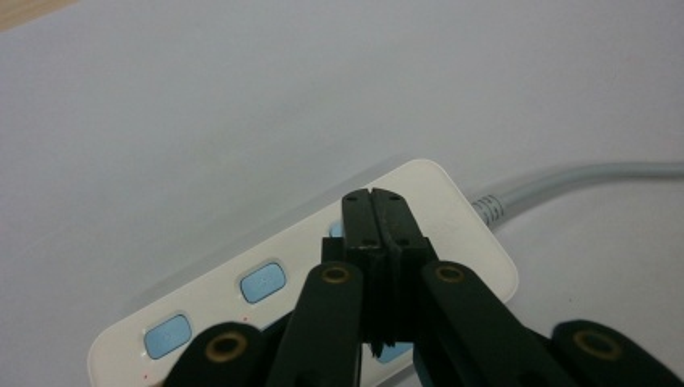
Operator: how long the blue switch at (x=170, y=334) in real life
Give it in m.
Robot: 0.018 m.
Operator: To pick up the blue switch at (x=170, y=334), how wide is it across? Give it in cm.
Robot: Best guess: 1.2 cm.
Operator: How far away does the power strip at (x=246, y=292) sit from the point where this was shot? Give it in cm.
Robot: That's 14.2 cm.
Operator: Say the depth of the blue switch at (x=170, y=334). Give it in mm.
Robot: About 137 mm from the camera.
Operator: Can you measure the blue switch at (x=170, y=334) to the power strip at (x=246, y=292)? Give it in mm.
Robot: I'd say 33 mm.
